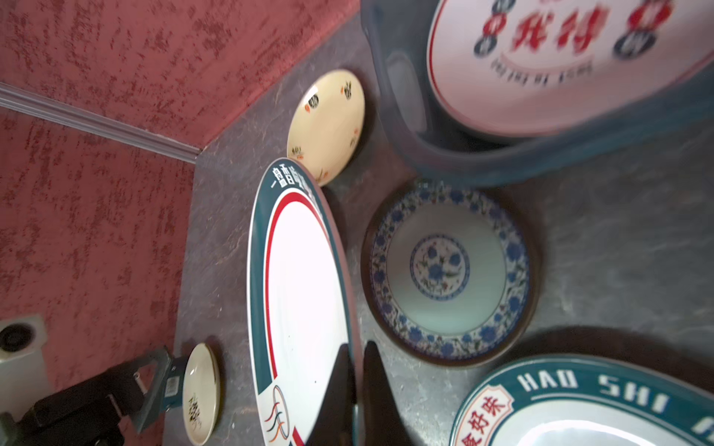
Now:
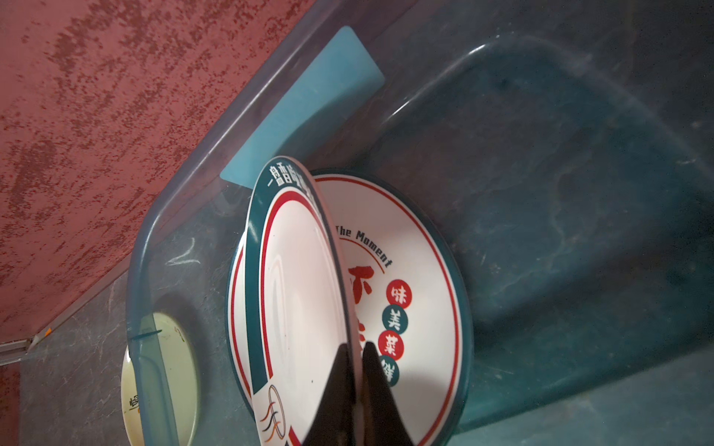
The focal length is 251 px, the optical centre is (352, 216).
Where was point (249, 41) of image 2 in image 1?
out of view
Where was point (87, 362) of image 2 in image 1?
[251, 145]
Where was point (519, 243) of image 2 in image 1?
out of view
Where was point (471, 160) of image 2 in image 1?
out of view
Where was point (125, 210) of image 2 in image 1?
out of view
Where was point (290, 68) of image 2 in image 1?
out of view
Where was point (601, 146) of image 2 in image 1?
out of view
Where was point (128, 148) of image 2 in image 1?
out of view
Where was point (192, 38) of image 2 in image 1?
out of view
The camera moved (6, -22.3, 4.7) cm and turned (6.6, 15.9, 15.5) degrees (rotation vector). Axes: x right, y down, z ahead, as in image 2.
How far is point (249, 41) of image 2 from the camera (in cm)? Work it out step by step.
Same point in image 1: out of view, so can't triangulate
Estimated depth ≈ 19.2 cm
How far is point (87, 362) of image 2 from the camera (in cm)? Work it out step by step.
Same point in image 1: (251, 145)
Lens distortion: small, but non-square pixels can throw off triangulation
Estimated depth ≈ 40.1 cm
